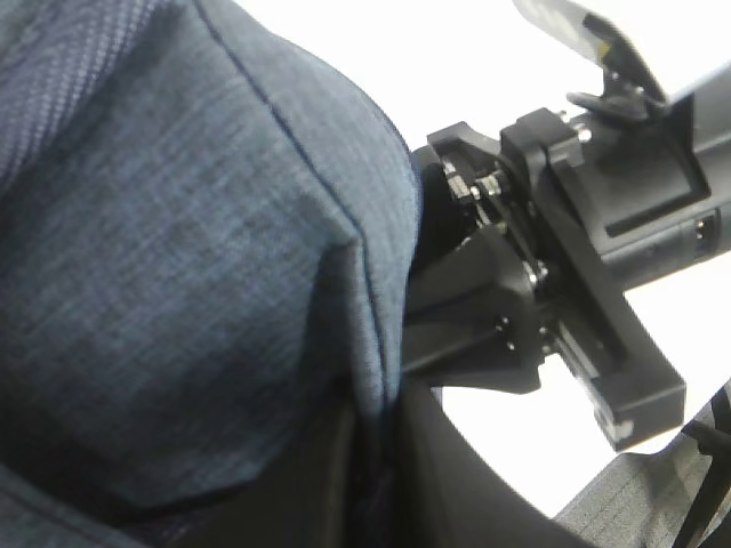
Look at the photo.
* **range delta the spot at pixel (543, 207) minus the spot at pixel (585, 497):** -56.7 inches
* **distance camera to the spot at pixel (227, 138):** 3.7 inches
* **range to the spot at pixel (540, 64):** 20.0 inches
